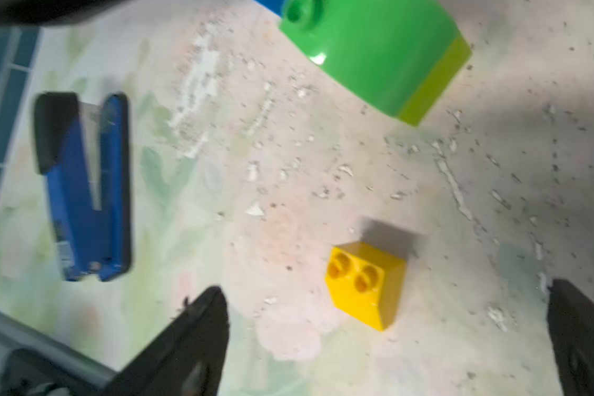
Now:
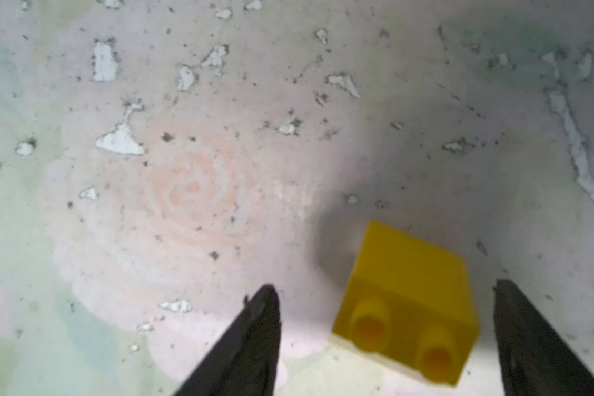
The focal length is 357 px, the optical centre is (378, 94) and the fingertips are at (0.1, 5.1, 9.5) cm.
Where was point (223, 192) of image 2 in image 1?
[294, 232]
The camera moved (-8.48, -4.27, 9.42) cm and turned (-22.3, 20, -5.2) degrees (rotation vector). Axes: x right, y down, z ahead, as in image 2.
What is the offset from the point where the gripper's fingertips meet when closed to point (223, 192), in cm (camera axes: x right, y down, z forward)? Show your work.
In image 1: (294, 232)
Lens distortion: small, but non-square pixels can throw off triangulation
Estimated depth ≈ 11.4 cm
Right of the camera ≈ -5.0 cm
Down from the camera ≈ 2.9 cm
Offset = (right, down, depth) - fingertips = (-5.0, 2.9, 11.4) - (0.1, 5.1, 9.5) = (-5.1, -2.2, 1.9) cm
Between the fingers? no
